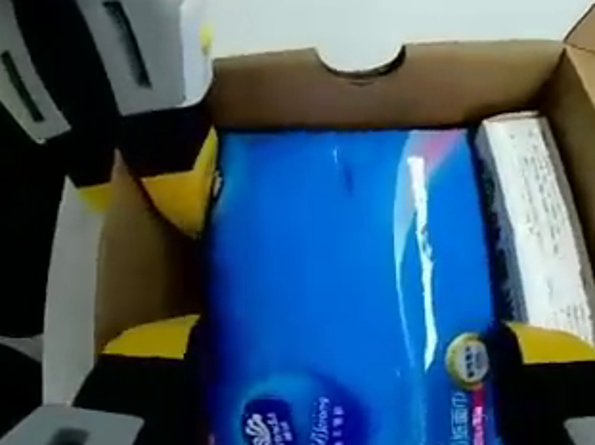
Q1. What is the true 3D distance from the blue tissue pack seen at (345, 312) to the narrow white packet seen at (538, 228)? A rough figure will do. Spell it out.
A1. Seven centimetres.

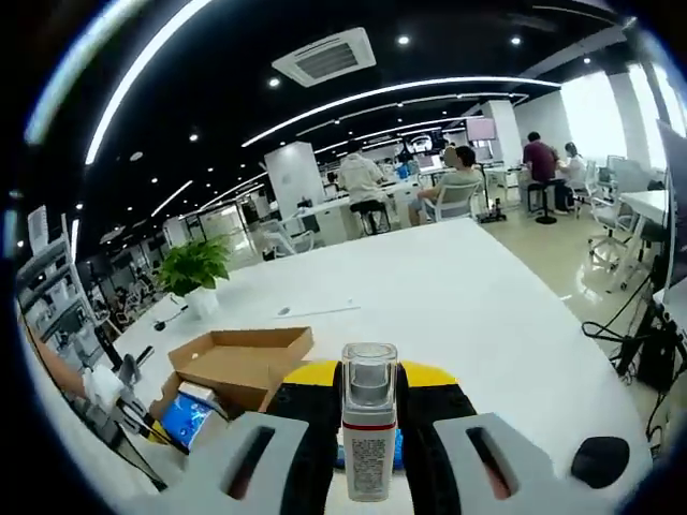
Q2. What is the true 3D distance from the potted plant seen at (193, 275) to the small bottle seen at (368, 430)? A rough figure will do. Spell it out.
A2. Eighty-seven centimetres.

